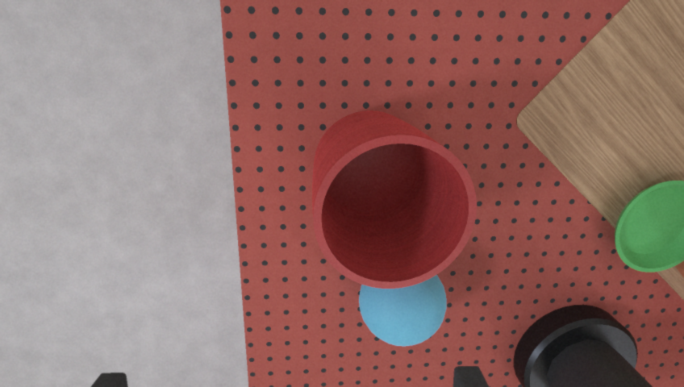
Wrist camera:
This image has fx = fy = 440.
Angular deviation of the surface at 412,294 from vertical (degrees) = 51
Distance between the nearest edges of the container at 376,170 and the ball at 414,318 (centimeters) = 2.2
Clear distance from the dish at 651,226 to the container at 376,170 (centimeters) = 14.1
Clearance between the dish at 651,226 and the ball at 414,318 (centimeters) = 12.8
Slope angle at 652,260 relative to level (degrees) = 50
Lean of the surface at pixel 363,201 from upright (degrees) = 90
